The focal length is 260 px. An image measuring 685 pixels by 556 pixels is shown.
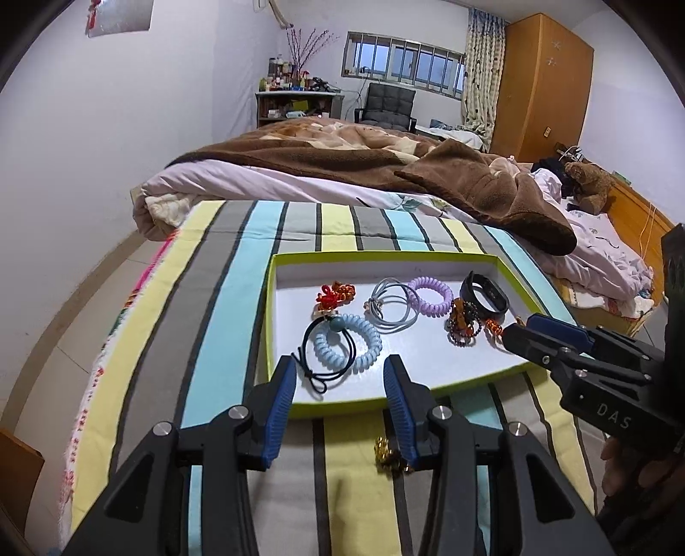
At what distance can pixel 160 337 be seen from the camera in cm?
19.7

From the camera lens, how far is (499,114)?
1.62 m

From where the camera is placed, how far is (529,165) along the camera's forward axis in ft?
4.40

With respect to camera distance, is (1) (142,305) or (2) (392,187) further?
(2) (392,187)

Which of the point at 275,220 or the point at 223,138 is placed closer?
the point at 275,220

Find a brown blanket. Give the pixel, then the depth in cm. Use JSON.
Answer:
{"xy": [342, 158], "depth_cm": 68.1}

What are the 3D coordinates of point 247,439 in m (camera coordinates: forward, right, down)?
(0.068, -0.028, 0.044)

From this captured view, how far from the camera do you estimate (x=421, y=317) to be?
0.814ft

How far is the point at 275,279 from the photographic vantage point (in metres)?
0.25

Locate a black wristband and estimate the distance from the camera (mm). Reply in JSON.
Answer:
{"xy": [492, 291], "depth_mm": 274}

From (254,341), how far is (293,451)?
97mm

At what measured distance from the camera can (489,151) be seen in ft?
6.24

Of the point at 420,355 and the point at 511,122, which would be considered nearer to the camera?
the point at 420,355

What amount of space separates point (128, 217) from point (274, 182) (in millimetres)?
1031

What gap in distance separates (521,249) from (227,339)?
0.47 meters

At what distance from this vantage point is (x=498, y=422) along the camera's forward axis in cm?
17.3

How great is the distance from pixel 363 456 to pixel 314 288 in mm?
165

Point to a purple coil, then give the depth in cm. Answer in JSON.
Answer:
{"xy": [428, 282], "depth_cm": 28.1}

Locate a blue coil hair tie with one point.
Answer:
(370,342)

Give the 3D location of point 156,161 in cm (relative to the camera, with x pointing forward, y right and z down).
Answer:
(104.1, -99.0, -72.8)

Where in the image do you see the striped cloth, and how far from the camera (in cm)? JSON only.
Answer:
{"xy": [213, 299], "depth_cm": 23.9}

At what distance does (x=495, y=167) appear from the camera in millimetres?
800

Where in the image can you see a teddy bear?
(587, 183)
